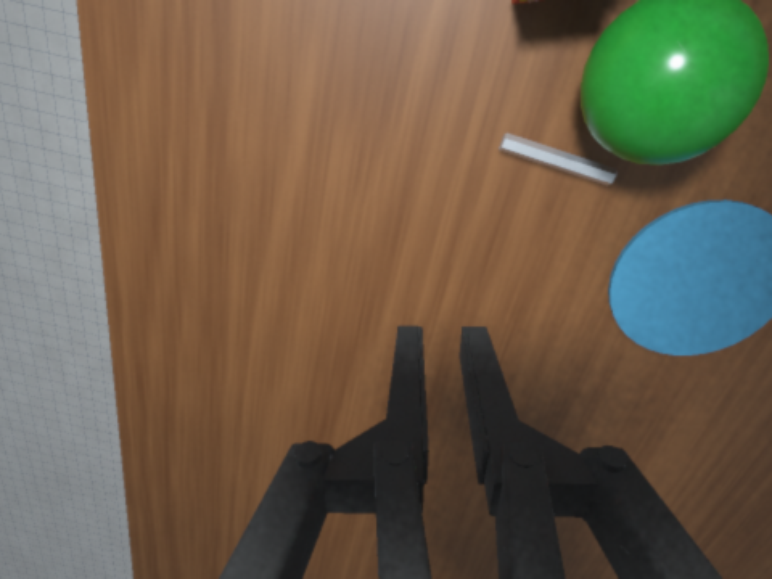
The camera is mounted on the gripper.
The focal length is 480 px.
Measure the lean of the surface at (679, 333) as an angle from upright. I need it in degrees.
90
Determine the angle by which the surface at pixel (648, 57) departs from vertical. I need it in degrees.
52
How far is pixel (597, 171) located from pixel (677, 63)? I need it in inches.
3
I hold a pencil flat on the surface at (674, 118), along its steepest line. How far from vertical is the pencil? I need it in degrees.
67
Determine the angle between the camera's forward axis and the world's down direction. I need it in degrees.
28
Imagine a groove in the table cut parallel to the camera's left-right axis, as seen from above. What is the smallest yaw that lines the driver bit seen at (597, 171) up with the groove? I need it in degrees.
16
